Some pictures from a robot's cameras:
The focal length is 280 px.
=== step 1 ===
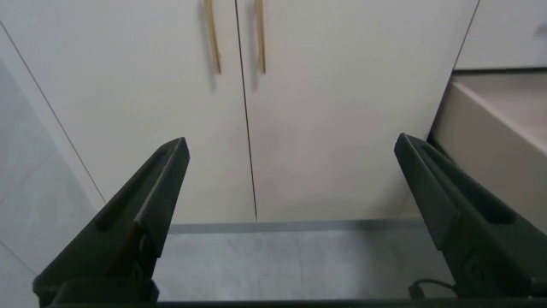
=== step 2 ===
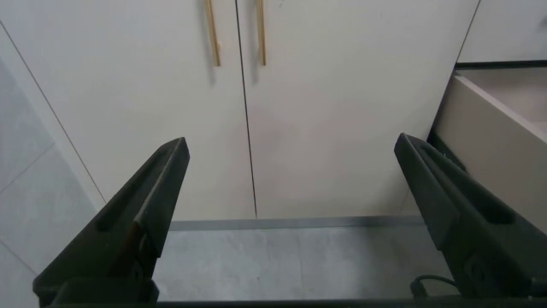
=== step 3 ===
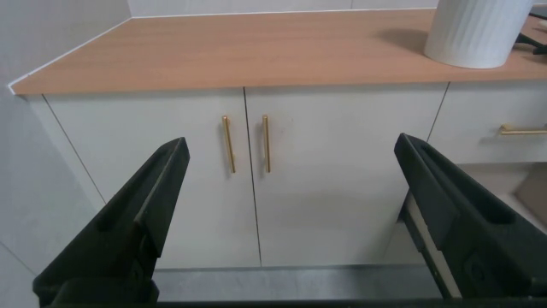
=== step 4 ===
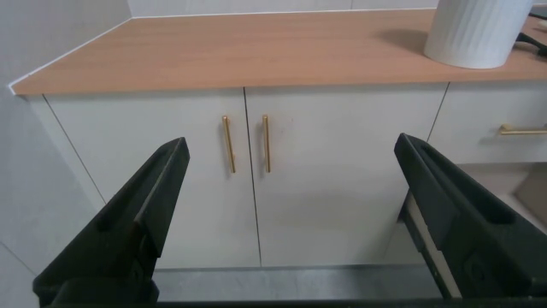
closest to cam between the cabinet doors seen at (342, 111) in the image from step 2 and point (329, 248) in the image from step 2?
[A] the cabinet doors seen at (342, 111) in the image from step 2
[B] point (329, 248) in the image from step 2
[A]

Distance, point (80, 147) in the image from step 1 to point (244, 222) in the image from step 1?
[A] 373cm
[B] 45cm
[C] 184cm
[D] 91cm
[B]

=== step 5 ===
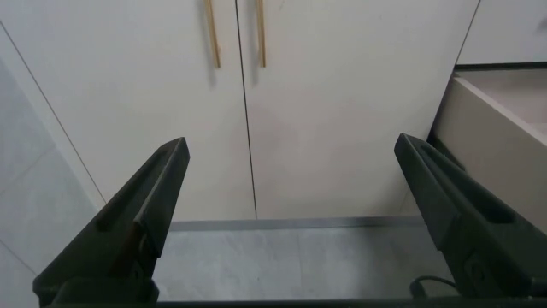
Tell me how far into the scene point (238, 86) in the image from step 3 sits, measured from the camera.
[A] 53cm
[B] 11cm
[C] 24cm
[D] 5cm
[A]

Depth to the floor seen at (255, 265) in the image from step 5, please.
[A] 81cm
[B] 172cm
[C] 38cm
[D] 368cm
[A]

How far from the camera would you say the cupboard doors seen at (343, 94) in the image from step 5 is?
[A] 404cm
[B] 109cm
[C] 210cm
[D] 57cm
[D]

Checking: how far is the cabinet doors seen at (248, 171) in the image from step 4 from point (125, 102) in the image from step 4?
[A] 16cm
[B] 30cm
[B]

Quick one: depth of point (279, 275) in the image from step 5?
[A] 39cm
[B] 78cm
[B]

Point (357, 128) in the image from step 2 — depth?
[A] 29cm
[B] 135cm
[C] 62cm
[C]

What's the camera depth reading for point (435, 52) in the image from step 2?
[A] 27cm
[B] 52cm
[B]

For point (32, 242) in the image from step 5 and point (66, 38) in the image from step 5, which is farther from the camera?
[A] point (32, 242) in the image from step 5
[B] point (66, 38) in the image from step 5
[A]

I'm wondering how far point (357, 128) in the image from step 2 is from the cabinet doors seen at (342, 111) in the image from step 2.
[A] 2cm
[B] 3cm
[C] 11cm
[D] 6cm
[D]

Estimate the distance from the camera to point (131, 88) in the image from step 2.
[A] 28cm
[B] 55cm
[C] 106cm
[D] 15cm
[B]

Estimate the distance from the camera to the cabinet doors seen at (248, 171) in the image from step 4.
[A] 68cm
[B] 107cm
[A]

